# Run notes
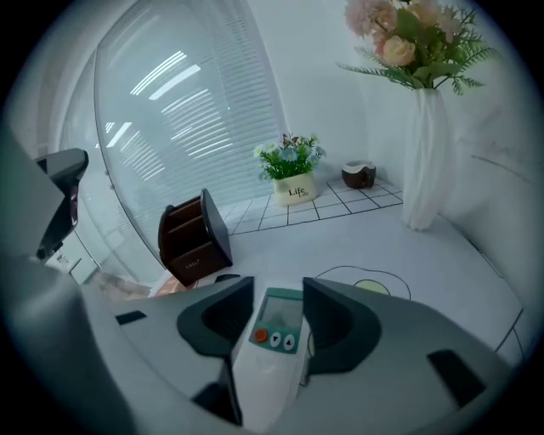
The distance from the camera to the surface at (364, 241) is 7.0 inches.
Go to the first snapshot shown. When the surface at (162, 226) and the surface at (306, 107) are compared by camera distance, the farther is the surface at (306, 107).
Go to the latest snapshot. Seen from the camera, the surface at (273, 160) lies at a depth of 11.3 inches.
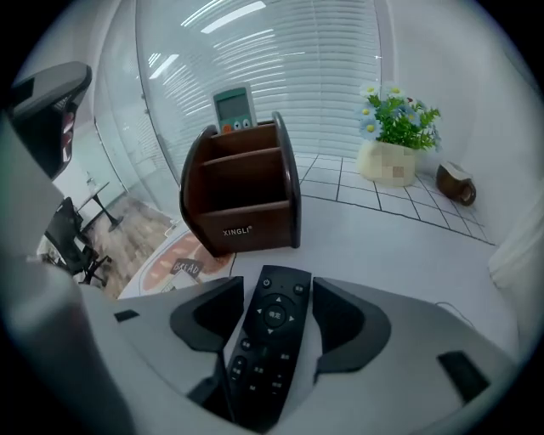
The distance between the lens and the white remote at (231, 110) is 5.6 inches.
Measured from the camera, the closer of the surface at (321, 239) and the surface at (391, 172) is the surface at (321, 239).
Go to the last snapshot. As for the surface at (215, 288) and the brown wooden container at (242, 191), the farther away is the brown wooden container at (242, 191).
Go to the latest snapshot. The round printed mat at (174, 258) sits 5.5 inches from the camera.
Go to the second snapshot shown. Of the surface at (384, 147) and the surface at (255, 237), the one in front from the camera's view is the surface at (255, 237).
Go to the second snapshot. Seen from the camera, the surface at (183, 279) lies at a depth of 3.9 inches.
